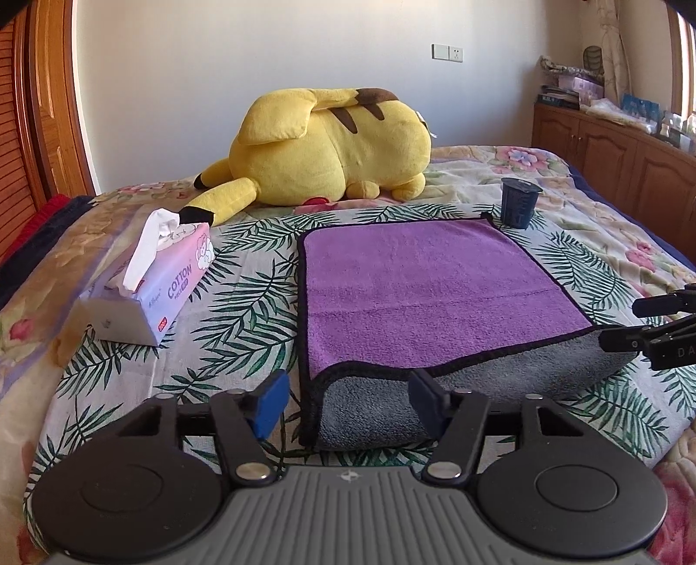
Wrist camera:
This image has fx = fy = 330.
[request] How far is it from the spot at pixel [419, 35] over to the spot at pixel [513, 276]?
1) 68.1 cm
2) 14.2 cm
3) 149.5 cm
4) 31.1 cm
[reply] 3
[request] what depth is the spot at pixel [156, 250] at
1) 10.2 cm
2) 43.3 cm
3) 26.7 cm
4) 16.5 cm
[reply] 3
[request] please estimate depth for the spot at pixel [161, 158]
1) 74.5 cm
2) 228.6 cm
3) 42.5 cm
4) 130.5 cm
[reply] 4
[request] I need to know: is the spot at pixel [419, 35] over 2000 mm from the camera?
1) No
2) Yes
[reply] 1
